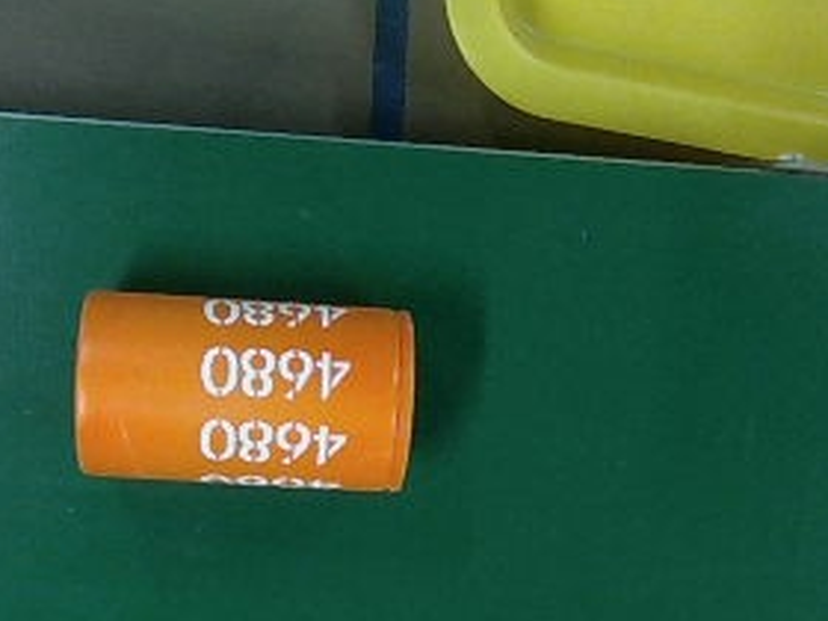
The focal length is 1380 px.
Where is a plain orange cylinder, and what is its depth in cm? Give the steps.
Position in the image: (252, 391)
Edges: (78, 381), (412, 402)
Span in the image = √((412 − 78)² + (402 − 381)²) = 335 px
True span ≈ 7.8 cm
Distance = focal length × true span ÷ span in the image = 1380 × 7.8 ÷ 335 = 32.1 cm
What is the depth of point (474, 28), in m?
0.382
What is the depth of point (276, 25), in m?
0.407
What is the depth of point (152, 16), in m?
0.405
